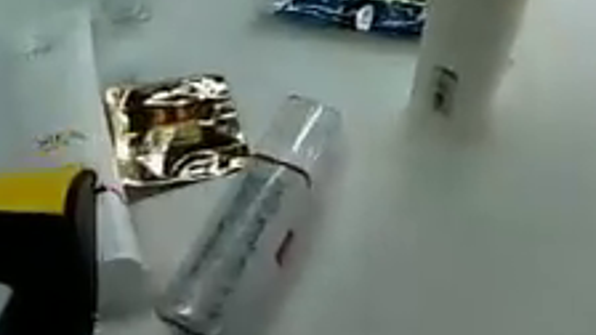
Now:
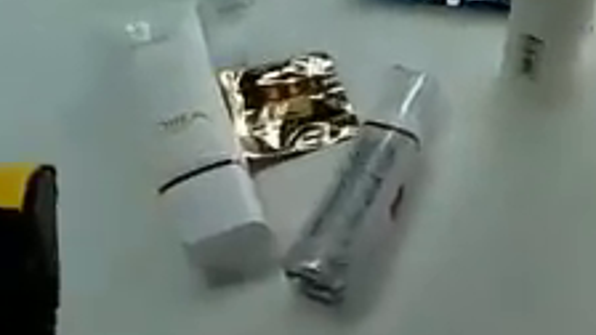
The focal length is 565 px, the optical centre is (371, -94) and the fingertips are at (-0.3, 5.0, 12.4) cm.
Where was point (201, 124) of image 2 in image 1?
[77, 145]
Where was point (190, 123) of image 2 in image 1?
[65, 144]
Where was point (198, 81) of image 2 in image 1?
[79, 98]
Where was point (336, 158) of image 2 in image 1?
[218, 194]
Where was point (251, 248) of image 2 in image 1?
[122, 286]
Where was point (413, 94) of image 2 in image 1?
[309, 127]
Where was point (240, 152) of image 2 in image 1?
[118, 179]
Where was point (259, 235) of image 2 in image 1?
[131, 272]
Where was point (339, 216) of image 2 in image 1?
[217, 260]
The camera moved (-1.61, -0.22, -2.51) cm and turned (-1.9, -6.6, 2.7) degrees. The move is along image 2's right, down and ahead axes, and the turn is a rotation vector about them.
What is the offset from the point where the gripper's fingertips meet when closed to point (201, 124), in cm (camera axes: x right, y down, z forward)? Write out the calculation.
Same point in image 1: (77, 145)
Lens distortion: too large to triangulate
Depth by eye ≈ 23.8 cm
Right of the camera ≈ -7.9 cm
Down from the camera ≈ 10.1 cm
From the fingertips = (right, down, depth) - fingertips = (-7.9, 10.1, 23.8) - (-0.3, 5.0, 12.4) = (-7.6, 5.1, 11.4) cm
Is that point where the fingertips would close? no
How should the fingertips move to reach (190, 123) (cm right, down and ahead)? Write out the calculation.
Same point in image 1: (65, 144)
Lens distortion: too large to triangulate
Depth by eye ≈ 23.8 cm
Right of the camera ≈ -8.4 cm
Down from the camera ≈ 10.1 cm
From the fingertips = (right, down, depth) - fingertips = (-8.4, 10.1, 23.8) - (-0.3, 5.0, 12.4) = (-8.1, 5.1, 11.4) cm
Is that point where the fingertips would close? no
